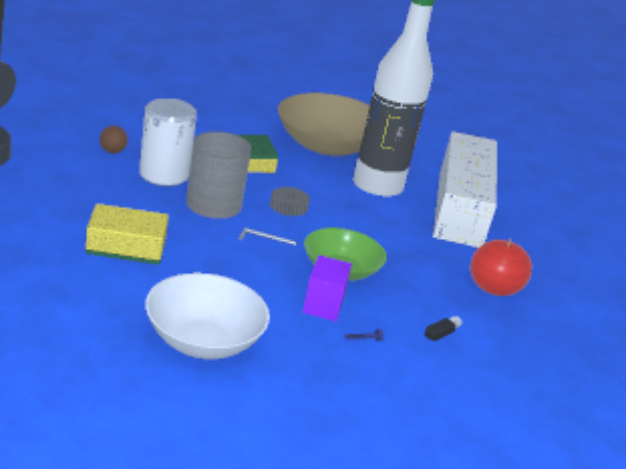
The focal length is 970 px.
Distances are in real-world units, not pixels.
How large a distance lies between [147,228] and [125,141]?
0.892 ft

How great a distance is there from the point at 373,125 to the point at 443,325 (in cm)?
36.2

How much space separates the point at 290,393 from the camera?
1065mm

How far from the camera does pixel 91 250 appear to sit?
1.22 metres

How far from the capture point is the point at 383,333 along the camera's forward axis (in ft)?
3.83

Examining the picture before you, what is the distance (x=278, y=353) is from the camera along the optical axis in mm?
1120

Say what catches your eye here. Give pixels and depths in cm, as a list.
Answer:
- bowl [325, 121]: 164.9 cm
- box [467, 190]: 138.9 cm
- can [168, 141]: 135.8 cm

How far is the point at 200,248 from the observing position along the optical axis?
1.28 metres

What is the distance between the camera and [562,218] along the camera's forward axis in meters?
1.52

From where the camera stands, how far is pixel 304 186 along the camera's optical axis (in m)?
1.47

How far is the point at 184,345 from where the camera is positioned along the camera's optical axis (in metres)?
1.04

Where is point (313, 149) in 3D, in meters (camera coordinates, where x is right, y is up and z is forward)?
(-0.002, 0.133, 1.549)

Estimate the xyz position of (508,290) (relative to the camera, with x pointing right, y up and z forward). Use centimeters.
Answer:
(23.8, -7.0, 127.8)
